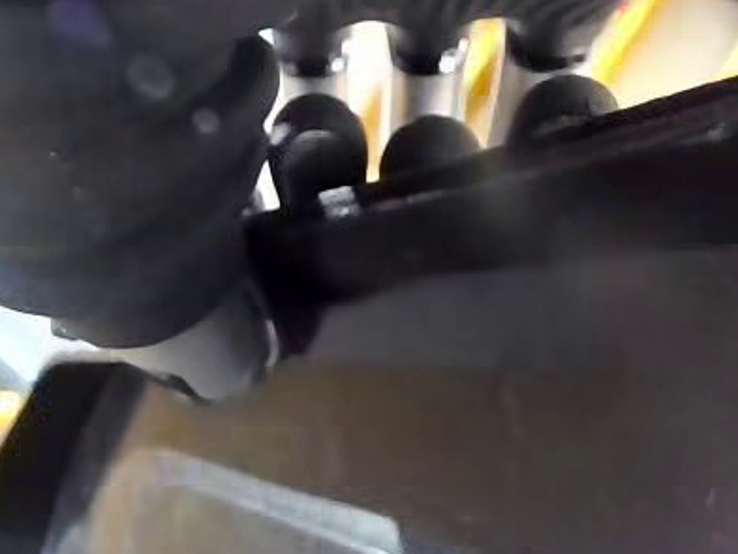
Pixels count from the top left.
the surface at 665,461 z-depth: 6.9 cm.
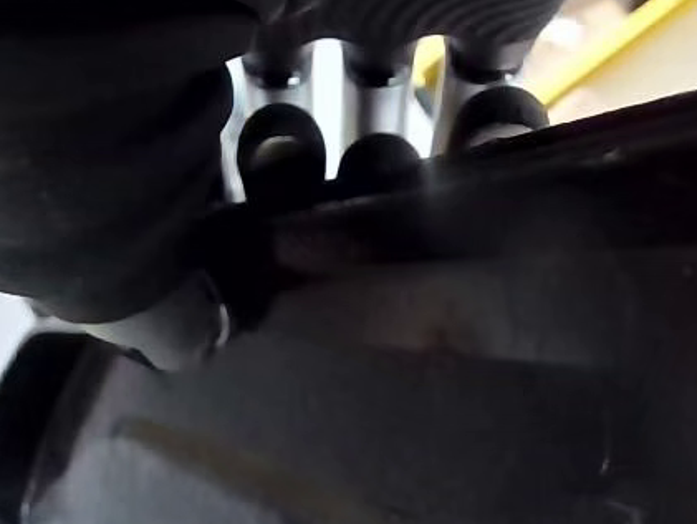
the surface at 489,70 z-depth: 11.3 cm.
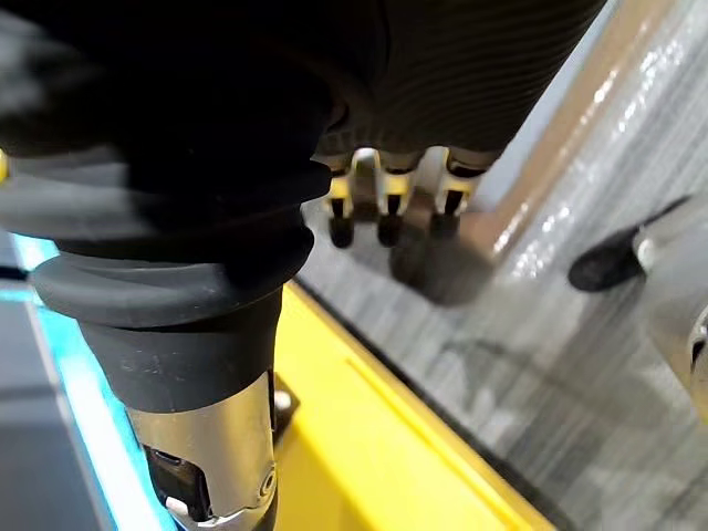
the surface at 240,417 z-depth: 7.3 cm.
